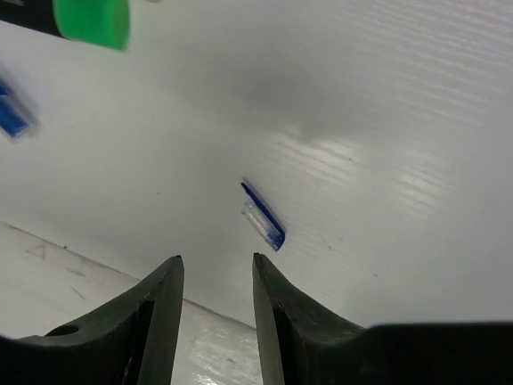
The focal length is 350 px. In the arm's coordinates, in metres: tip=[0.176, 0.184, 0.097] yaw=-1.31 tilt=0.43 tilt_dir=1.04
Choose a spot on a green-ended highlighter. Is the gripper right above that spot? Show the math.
Green-ended highlighter: at (92, 21)
Where the gripper would land: (261, 180)
Gap right in the image ≈ -0.082 m
Gap up in the image ≈ 0.086 m
Image right, in the arm's axes = (cos(yaw), sin(yaw)) = (cos(-1.31), sin(-1.31)) = (0.258, -0.966)
Image up, in the arm's axes = (-sin(yaw), cos(yaw)) = (0.966, 0.258)
Move = gap right × image right + gap up × image up = -0.082 × (0.258, -0.966) + 0.086 × (0.966, 0.258) = (0.062, 0.101) m
New position = tip + move = (0.176, 0.184) + (0.062, 0.101) = (0.238, 0.285) m
Distance to move = √(0.062² + 0.101²) = 0.119 m
Lined up (within 0.02 m)? 0.119 ≥ 0.02, so no
